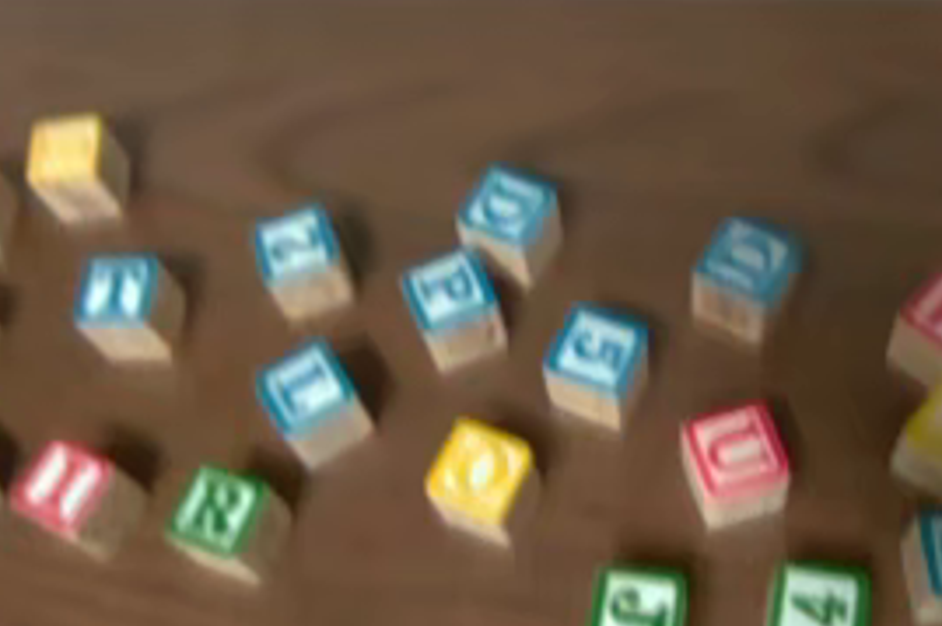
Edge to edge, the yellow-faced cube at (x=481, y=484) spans 3.6 cm.
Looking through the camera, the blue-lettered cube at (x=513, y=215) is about 44.0 cm away.
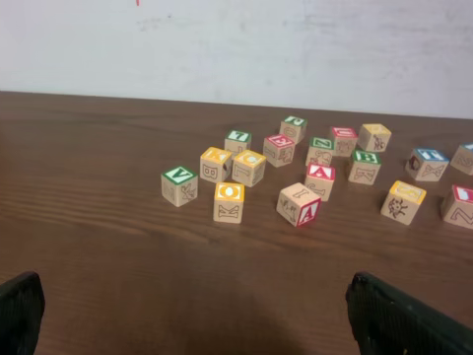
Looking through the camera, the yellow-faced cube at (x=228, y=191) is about 33.0 cm away.
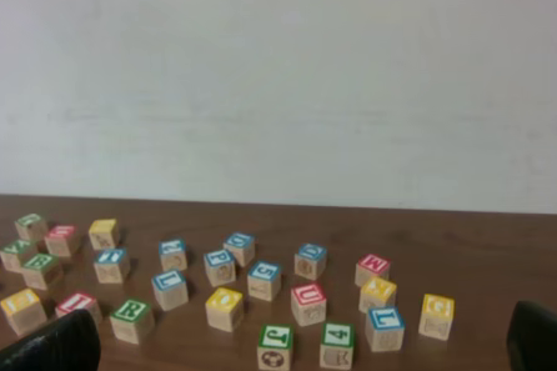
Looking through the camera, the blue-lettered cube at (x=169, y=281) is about 45.4 cm away.
